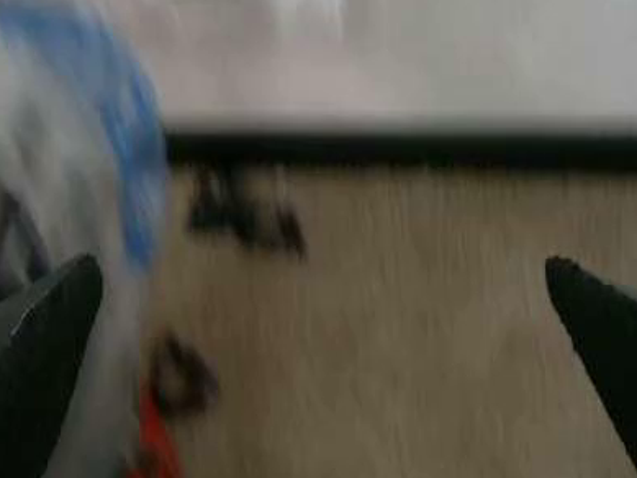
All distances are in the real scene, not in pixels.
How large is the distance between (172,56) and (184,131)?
0.240 feet

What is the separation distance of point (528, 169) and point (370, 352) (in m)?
0.220

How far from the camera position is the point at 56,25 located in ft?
0.884

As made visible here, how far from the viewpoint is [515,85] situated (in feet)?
1.637

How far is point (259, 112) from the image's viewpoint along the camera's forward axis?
52.6 centimetres

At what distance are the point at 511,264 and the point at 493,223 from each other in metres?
0.037

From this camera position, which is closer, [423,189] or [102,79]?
[102,79]

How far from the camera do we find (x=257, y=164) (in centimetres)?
56.4

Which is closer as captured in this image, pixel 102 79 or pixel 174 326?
pixel 102 79

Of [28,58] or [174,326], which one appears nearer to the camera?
[28,58]

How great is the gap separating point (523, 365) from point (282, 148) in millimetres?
274

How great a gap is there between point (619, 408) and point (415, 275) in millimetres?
418

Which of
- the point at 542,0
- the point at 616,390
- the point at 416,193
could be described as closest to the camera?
the point at 616,390

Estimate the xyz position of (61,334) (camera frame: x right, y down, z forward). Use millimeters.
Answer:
(-49, 14, 96)

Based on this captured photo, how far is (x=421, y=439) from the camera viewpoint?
1.488 feet

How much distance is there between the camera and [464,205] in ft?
1.815

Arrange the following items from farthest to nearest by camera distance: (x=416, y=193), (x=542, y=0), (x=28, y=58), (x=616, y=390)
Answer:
1. (x=416, y=193)
2. (x=542, y=0)
3. (x=28, y=58)
4. (x=616, y=390)

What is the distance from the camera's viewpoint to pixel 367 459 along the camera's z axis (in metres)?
0.446

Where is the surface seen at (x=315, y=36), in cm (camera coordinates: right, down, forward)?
(-0.4, -13.1, 46.8)

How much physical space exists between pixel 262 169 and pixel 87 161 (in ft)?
1.022

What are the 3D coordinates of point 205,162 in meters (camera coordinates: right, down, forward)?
(-0.122, -0.061, 0.564)

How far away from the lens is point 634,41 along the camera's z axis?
0.469 m

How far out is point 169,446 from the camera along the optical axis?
1.478 feet
